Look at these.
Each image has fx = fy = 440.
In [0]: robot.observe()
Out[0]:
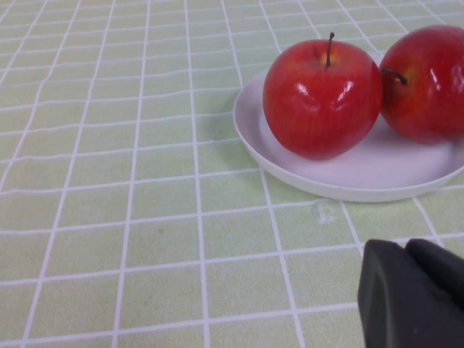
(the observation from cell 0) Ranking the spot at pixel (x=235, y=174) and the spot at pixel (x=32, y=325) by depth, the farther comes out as the spot at pixel (x=235, y=174).
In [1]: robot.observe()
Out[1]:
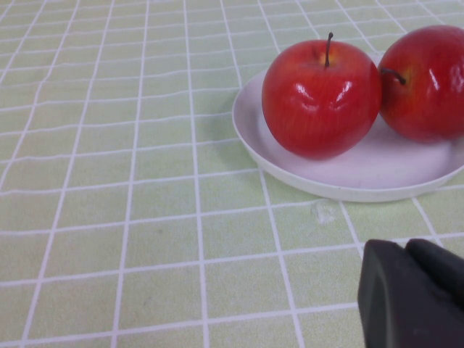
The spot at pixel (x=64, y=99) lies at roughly 16.3 inches from the camera.
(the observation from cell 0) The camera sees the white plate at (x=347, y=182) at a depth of 11.9 inches.
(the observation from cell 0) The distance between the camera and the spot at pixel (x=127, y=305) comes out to 9.6 inches.
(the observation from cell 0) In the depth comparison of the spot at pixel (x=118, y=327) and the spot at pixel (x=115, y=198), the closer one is the spot at pixel (x=118, y=327).
